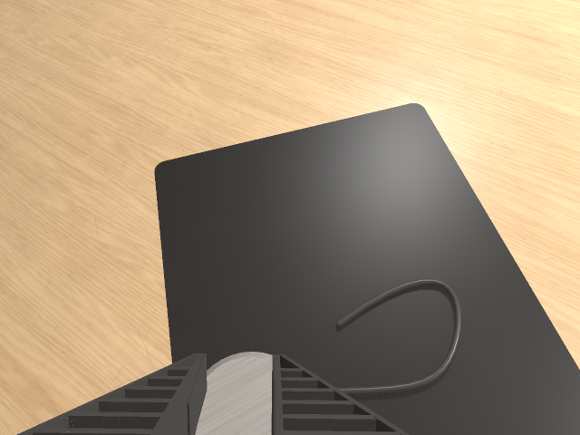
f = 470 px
Looking through the camera, pixel x=33, y=15 is about 27 inches away.
Of pixel x=411, y=424 and pixel x=185, y=76, the one in front from the camera's view is pixel x=411, y=424.
In camera coordinates, pixel x=188, y=83 has a depth of 22 inches.
Pixel x=498, y=260 appears at a camera distance of 16 inches.
